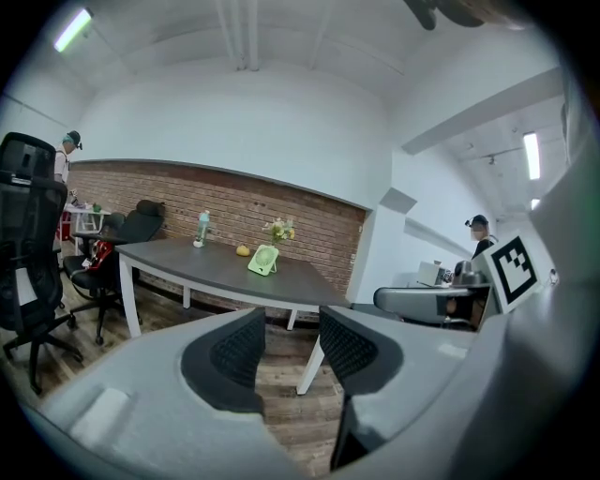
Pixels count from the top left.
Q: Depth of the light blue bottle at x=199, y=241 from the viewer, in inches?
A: It's 35 inches away.
